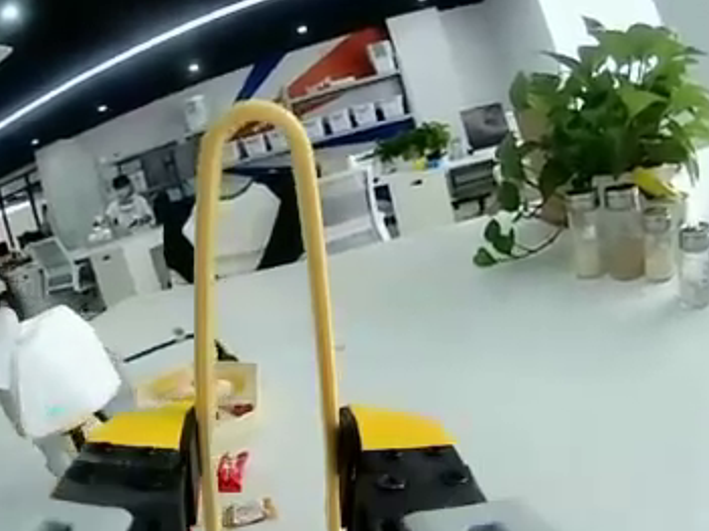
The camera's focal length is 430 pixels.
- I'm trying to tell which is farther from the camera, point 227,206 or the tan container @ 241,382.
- Point 227,206.
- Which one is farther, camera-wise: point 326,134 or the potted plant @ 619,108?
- Point 326,134.
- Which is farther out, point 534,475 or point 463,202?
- Point 463,202.
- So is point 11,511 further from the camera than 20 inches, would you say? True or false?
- False.
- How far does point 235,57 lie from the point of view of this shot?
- About 184.1 inches.
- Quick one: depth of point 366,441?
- About 3.6 inches.
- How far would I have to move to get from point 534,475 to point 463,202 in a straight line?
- About 143.5 inches.
